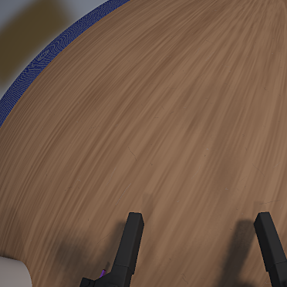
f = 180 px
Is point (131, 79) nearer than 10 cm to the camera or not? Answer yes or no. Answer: no
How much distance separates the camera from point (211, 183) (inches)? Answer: About 5.2 in.
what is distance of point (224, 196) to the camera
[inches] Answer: 4.9 in.
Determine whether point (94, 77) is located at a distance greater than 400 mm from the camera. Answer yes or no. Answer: no
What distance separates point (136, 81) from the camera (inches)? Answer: Its depth is about 9.0 in.
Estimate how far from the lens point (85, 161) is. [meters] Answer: About 0.194 m from the camera.
